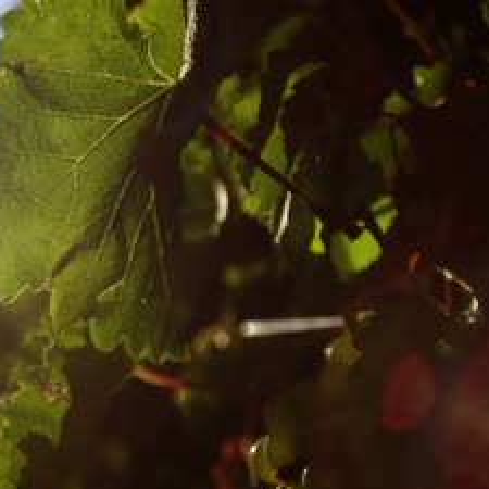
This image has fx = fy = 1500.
i need the depth for the vine stem seen at x=255, y=159
A rough figure will do.
approx. 46 cm
